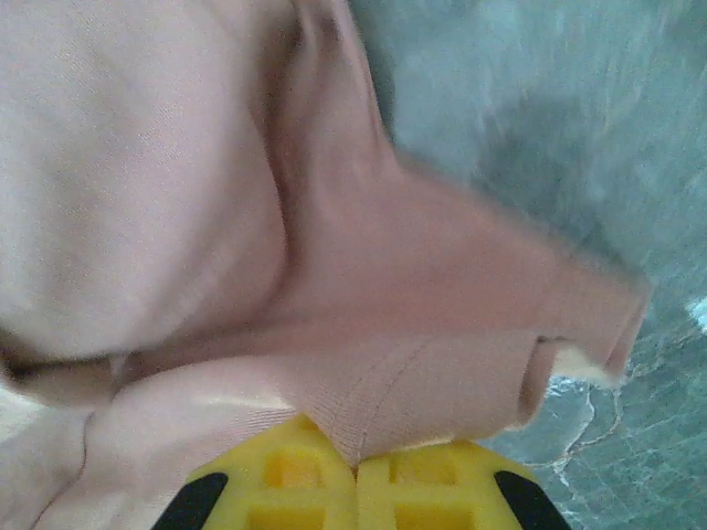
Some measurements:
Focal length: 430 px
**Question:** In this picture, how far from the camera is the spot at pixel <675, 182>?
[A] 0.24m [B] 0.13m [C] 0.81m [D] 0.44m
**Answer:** B

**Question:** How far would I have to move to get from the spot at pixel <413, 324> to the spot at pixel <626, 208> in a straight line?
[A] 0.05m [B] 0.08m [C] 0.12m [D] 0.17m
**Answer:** B

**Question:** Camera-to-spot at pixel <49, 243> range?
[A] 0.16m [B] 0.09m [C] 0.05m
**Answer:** A

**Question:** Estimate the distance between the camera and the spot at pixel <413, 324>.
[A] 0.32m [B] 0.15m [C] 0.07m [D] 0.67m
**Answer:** B

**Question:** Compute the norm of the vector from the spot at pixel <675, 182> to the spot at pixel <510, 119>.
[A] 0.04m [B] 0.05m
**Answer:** B

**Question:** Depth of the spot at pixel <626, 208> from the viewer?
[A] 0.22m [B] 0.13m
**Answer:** B

